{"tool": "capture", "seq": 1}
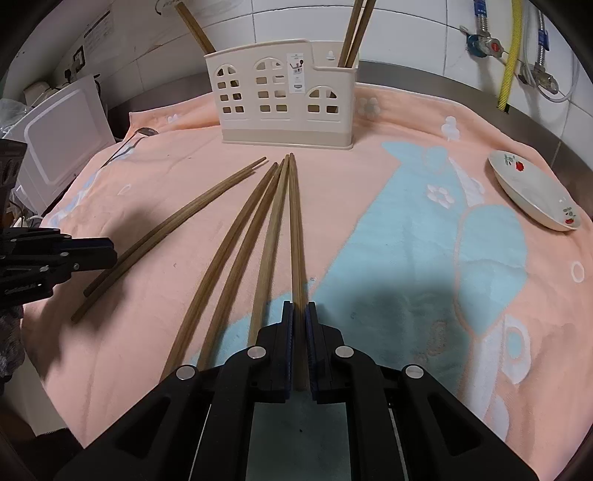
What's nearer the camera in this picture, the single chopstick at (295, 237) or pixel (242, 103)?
single chopstick at (295, 237)
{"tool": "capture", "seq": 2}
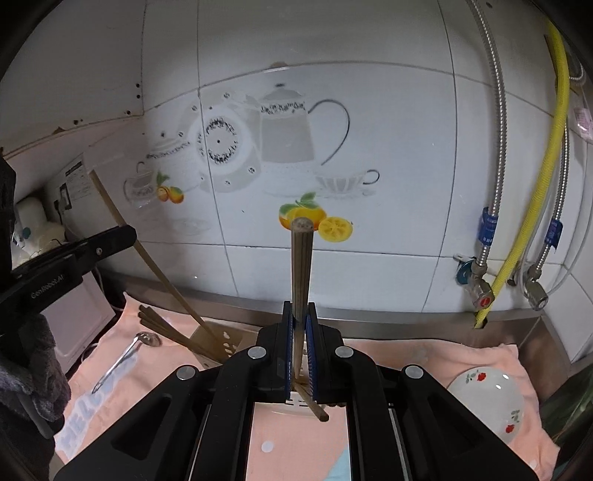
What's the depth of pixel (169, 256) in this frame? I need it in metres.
0.414
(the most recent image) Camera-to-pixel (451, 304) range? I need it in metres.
0.316
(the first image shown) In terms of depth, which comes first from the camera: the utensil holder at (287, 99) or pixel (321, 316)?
pixel (321, 316)
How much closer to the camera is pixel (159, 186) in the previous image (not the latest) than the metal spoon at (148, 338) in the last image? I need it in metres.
0.179
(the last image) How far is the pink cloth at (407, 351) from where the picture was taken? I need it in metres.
0.343
